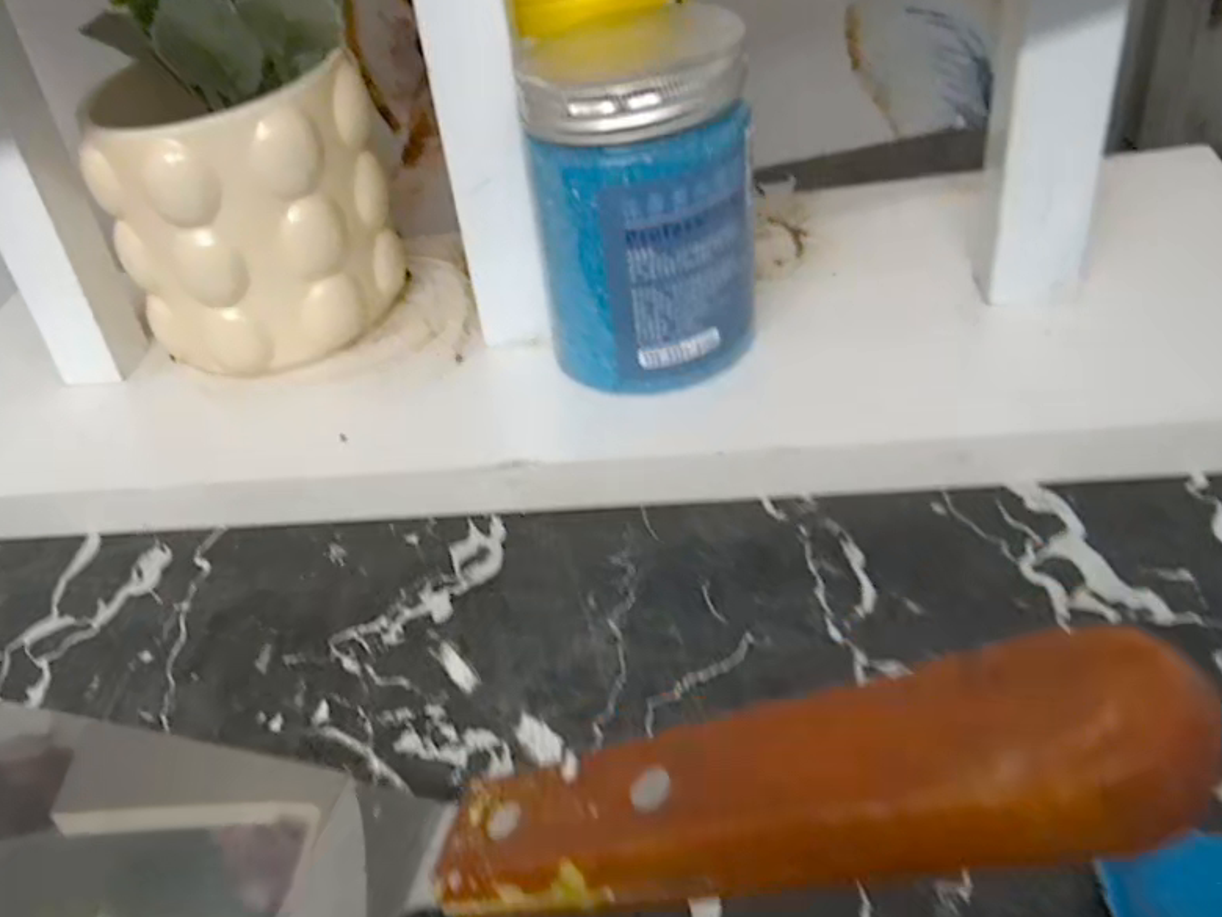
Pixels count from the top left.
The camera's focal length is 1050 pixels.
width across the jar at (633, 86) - 6 centimetres
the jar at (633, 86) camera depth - 27 centimetres
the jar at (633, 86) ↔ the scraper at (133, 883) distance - 22 centimetres
